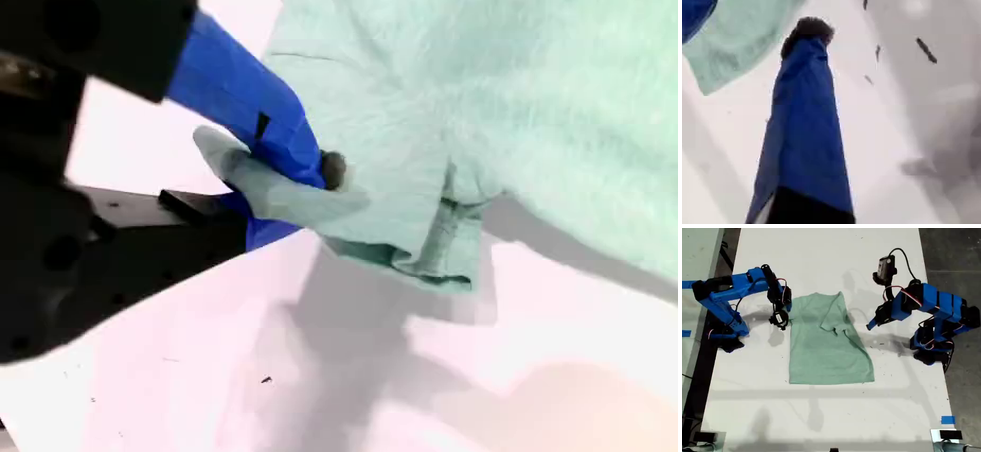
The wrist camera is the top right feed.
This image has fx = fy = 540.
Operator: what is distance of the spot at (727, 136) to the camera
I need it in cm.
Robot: 34.4 centimetres.
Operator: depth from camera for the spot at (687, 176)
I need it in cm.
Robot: 37.7 centimetres.
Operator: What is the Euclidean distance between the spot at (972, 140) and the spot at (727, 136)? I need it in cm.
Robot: 15.3 centimetres.
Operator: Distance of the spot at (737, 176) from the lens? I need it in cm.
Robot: 35.8 centimetres.
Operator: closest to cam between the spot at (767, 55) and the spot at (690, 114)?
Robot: The spot at (767, 55).
